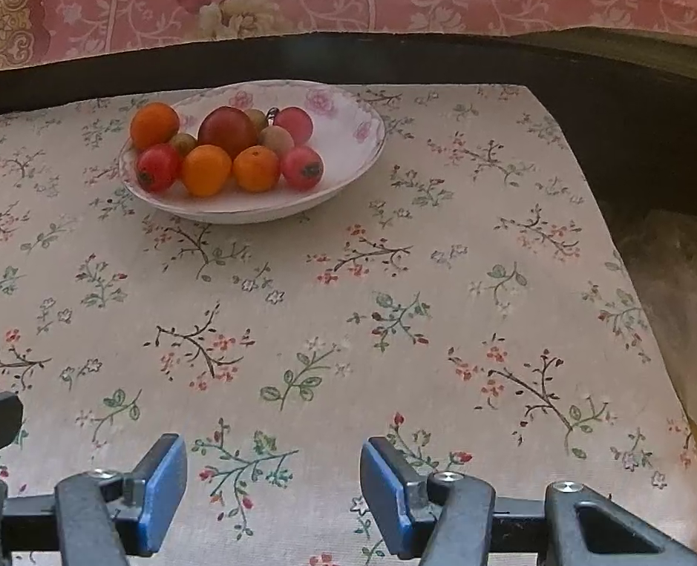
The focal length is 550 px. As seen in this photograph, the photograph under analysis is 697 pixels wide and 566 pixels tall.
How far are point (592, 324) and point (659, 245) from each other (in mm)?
443

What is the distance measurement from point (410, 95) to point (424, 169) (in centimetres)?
11.8

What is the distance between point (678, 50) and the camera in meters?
0.423

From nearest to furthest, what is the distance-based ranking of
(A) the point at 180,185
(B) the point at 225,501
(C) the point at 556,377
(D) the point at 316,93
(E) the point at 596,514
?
(E) the point at 596,514, (B) the point at 225,501, (C) the point at 556,377, (A) the point at 180,185, (D) the point at 316,93

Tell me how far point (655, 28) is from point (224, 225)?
1.367ft

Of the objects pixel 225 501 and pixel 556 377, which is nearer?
pixel 225 501

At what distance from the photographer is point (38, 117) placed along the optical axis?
1.584ft

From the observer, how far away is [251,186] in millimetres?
351

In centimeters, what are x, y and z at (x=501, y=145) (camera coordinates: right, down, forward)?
(12.0, -10.6, 40.8)

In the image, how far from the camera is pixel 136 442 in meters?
0.234

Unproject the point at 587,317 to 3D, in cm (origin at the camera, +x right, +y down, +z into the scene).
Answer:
(13.1, 1.7, 28.2)

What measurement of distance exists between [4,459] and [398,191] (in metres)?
0.288

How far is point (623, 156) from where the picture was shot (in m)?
0.495

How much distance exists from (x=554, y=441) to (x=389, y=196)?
0.196 m

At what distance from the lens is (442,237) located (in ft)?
1.090

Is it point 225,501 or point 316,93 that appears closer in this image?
point 225,501

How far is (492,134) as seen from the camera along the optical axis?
41.9cm

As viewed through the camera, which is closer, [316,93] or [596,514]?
[596,514]

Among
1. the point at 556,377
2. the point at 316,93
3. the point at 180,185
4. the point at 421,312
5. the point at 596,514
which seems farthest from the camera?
the point at 316,93

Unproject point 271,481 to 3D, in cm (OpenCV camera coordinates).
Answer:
(-3.1, 8.4, 22.2)

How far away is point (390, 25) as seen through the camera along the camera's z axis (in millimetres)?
440

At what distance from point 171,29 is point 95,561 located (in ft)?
1.618

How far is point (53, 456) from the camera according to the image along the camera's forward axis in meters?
0.225
